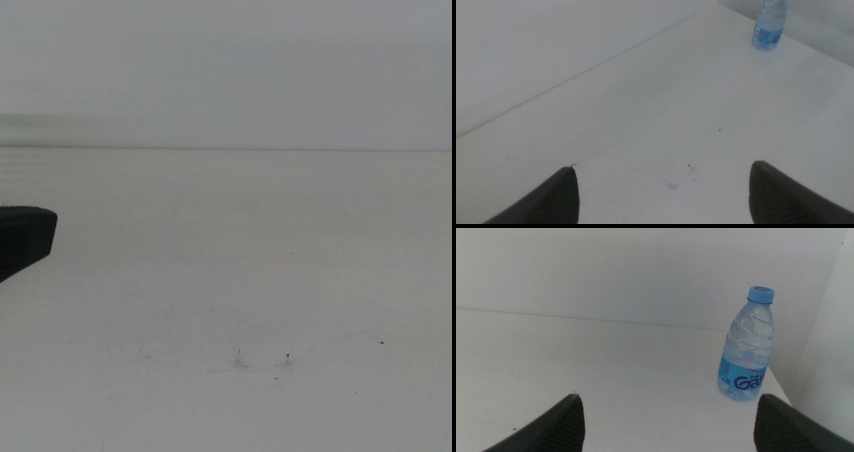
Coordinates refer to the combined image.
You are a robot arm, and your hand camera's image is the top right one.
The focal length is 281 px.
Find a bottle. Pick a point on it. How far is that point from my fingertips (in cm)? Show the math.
Where the fingertips would meet: at (667, 181), depth ≈ 11.9 cm
Bottle: at (768, 28), depth ≈ 64.5 cm
Ahead = object depth - fingertip depth = 64.5 - 11.9 = 52.6 cm
Right of the fingertips ≈ 24.9 cm
Down from the fingertips ≈ -22.3 cm
Distance = √(ahead² + right² + down²) = √(52.6² + 24.9² + (-22.3)²) = 62.3 cm
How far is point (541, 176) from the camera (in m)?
0.514
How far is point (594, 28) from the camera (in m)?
0.632
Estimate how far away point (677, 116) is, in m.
0.581
